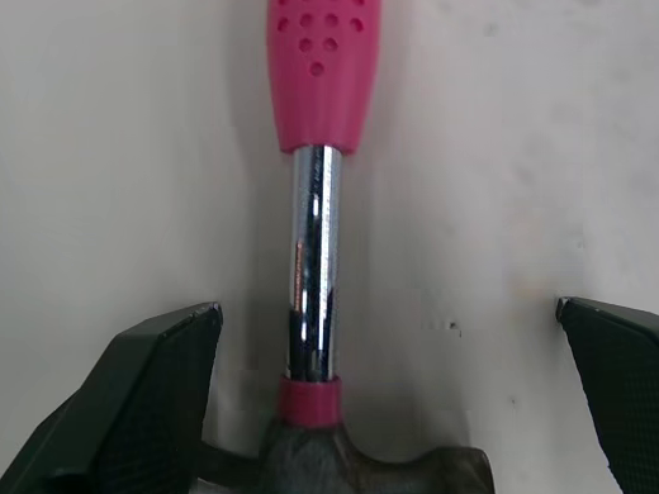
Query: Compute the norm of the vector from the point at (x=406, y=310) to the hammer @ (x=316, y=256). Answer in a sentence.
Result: The distance is about 2.4 cm.
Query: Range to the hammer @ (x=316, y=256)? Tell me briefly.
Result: Somewhere near 9.4 cm.
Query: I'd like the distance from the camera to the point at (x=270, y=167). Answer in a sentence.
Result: I'd say 10.8 cm.
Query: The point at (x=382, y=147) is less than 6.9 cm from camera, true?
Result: no
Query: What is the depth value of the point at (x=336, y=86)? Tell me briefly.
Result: Roughly 9.4 cm from the viewpoint.
